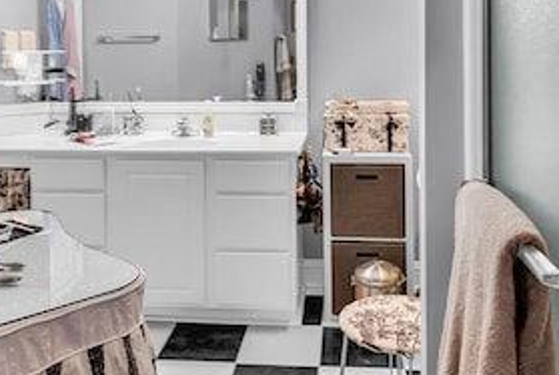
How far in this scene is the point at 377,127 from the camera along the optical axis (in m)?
3.48

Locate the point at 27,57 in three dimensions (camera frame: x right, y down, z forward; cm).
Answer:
(-125, -64, 375)

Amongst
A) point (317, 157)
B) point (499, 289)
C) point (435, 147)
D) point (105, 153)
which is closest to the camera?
point (499, 289)

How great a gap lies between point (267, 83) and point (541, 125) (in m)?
2.67

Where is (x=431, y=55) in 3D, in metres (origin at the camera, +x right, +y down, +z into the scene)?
(0.35, -0.31, 1.81)

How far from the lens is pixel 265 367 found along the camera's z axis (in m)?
3.09

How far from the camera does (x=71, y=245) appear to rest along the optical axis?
5.75 feet

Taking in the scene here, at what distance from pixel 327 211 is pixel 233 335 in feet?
2.19

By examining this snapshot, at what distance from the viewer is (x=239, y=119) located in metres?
3.90

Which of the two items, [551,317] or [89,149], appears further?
[89,149]

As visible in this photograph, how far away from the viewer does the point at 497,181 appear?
5.33ft

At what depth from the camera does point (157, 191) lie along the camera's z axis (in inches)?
133

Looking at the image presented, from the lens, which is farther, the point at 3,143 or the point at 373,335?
the point at 3,143

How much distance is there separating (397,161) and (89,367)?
224 centimetres

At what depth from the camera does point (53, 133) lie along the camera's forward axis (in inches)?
154

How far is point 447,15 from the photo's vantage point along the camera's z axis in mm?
1794

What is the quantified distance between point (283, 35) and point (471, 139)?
228 cm

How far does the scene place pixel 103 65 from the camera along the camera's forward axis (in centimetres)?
388

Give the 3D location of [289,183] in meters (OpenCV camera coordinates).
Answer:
(0.04, -0.02, 3.35)

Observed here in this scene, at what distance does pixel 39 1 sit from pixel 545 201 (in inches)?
123

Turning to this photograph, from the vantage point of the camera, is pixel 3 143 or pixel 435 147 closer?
pixel 435 147

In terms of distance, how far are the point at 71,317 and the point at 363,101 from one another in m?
2.70

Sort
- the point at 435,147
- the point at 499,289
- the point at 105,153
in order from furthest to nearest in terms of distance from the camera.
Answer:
the point at 105,153, the point at 435,147, the point at 499,289
